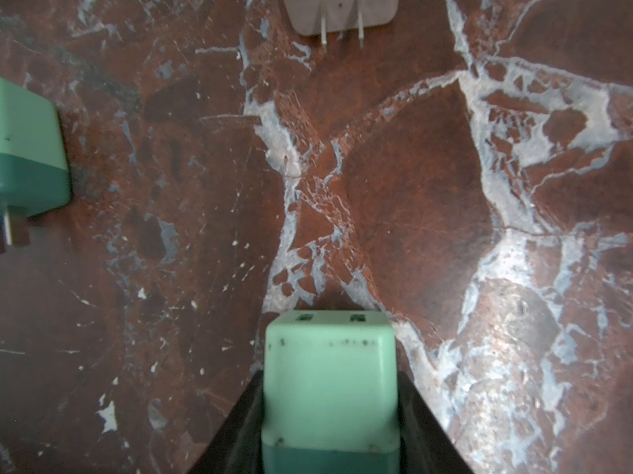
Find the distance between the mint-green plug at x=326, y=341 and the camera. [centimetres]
The camera is 7.8cm from the mint-green plug at x=326, y=341.

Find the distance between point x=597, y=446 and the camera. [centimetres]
The camera is 8.5cm from point x=597, y=446.

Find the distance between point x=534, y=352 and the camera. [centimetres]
The camera is 9.0cm from point x=534, y=352.

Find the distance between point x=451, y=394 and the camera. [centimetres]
The camera is 9.5cm from point x=451, y=394.

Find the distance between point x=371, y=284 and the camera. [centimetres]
The camera is 10.2cm from point x=371, y=284.

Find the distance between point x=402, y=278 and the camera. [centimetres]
The camera is 10.0cm from point x=402, y=278.

